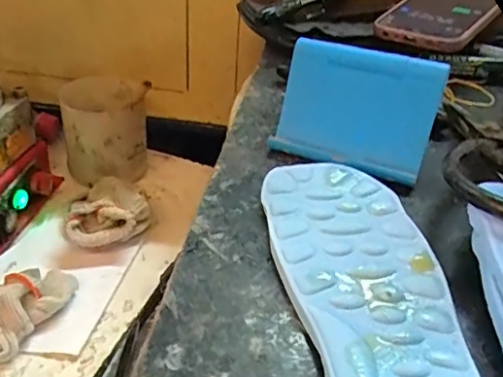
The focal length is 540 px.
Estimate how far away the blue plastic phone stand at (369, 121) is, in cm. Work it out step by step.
Edge pixels: (285, 86), (432, 126)
Real span: about 9.7 cm
Apparent span = sqrt((432 - 285)^2 + (126 - 86)^2) = 152 px
Depth = focal length * real span / apparent span = 540 * 9.7 / 152 = 34.5 cm
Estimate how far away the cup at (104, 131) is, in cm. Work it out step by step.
Edge pixels: (91, 76), (91, 186)
Real span: about 12.9 cm
Apparent span = 186 - 76 = 110 px
Depth = focal length * real span / apparent span = 540 * 12.9 / 110 = 63.3 cm
